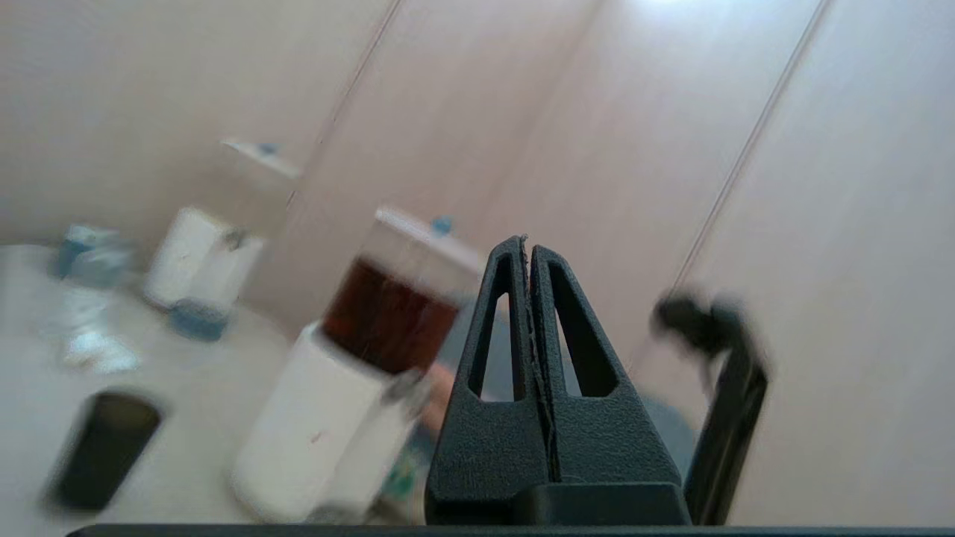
[request] Do you know how wide the black cup at pixel [121, 418] is, in centimeters? Just the number.
[reply] 6.5
